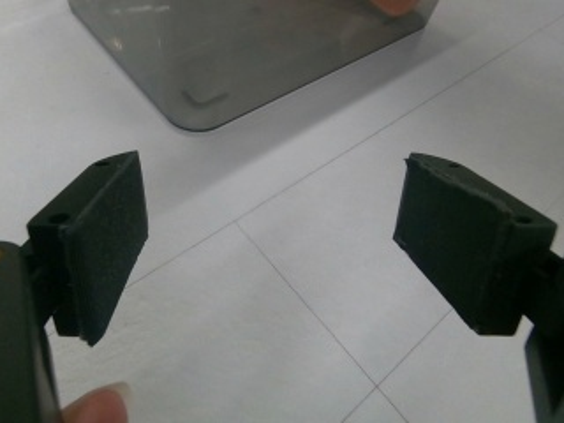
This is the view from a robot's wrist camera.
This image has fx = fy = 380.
Depth to the spot at pixel (326,390), please. -> Roughly 15.3 cm.
does the spot at pixel (37,53) sit further than 50 cm away from the lens -> No.
Which one is less deep in the scene, the spot at pixel (110,207) or the spot at pixel (402,372)? -> The spot at pixel (110,207).
For this photo, is the spot at pixel (277,261) or the spot at pixel (311,124) closer to the camera? -> The spot at pixel (277,261).
